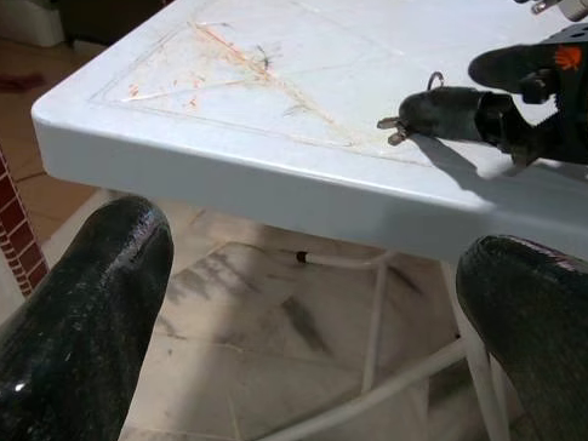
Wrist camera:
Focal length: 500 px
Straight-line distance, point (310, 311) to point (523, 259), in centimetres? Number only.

100.2

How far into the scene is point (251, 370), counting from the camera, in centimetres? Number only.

96.4

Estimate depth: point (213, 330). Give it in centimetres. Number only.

102.2

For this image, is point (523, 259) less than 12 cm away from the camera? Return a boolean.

True

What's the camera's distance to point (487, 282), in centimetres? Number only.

9.5

